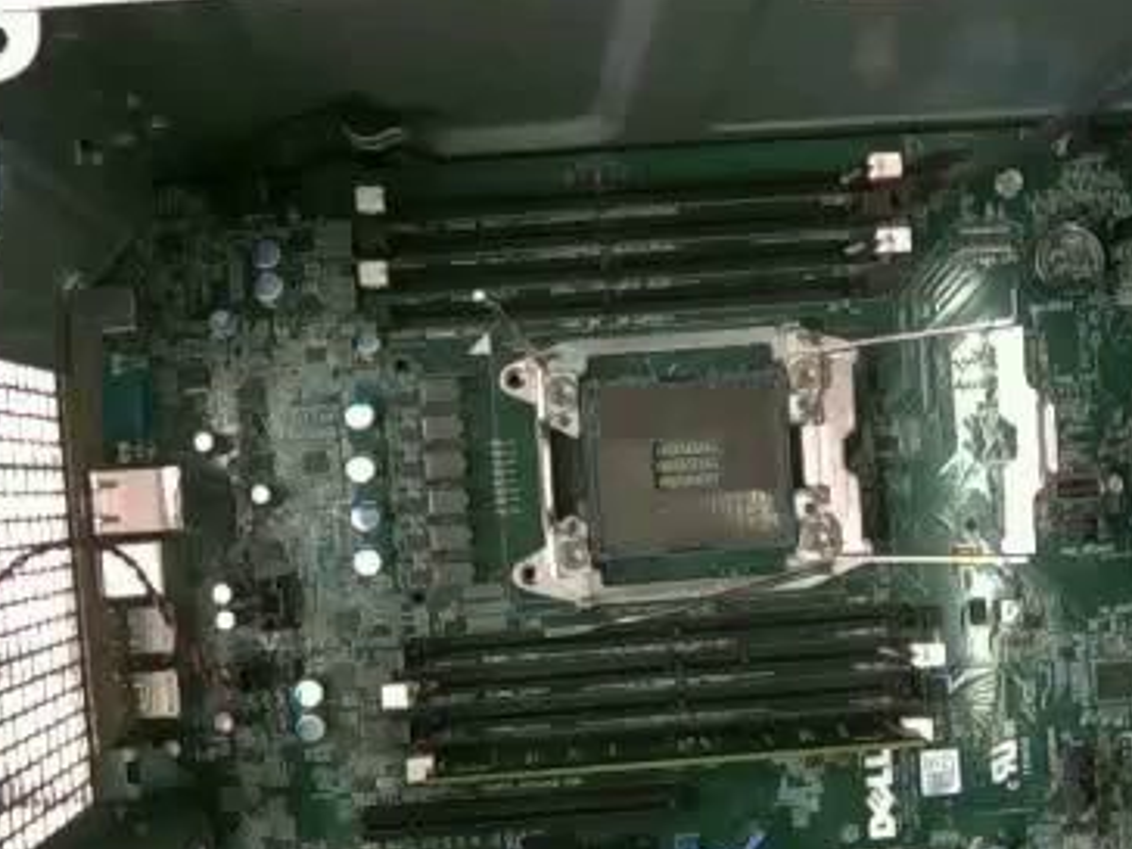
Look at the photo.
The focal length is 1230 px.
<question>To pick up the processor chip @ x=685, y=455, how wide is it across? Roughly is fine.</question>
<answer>Around 6 cm</answer>
